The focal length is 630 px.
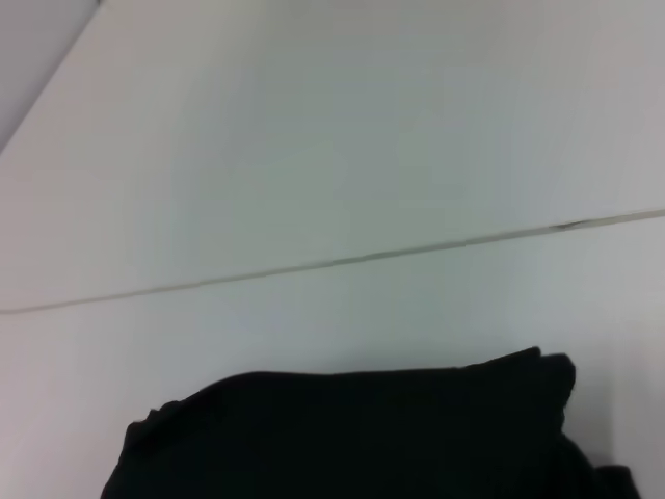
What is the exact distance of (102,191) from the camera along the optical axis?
0.611 meters

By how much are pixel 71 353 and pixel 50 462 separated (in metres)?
0.087

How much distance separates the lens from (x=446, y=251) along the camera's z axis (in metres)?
0.350

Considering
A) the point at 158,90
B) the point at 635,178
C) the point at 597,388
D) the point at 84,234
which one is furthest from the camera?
the point at 158,90

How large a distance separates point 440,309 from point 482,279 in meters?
0.027

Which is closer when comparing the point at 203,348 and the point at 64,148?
the point at 203,348

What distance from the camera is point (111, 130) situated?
68.8 centimetres

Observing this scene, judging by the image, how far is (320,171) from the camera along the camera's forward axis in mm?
455

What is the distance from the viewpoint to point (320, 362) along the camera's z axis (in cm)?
34.7

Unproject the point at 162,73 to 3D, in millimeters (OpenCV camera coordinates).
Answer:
(-198, -199, 711)

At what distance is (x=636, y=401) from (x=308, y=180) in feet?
0.886

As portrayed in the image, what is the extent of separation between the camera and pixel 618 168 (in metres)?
0.325

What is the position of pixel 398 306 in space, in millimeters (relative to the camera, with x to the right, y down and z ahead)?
(33, 30, 343)

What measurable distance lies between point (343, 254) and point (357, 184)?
5.9 centimetres

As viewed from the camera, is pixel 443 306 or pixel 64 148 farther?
pixel 64 148

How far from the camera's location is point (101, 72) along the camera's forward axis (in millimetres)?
816

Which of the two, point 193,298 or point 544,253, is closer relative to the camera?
point 544,253

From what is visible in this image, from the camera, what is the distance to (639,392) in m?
0.254

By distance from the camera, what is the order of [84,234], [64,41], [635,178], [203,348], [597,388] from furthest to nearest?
1. [64,41]
2. [84,234]
3. [203,348]
4. [635,178]
5. [597,388]

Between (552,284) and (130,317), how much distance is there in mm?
303

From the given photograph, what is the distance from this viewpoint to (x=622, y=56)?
371 mm

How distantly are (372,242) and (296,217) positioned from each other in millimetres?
75

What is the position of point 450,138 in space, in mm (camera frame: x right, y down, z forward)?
(72, -72, 405)
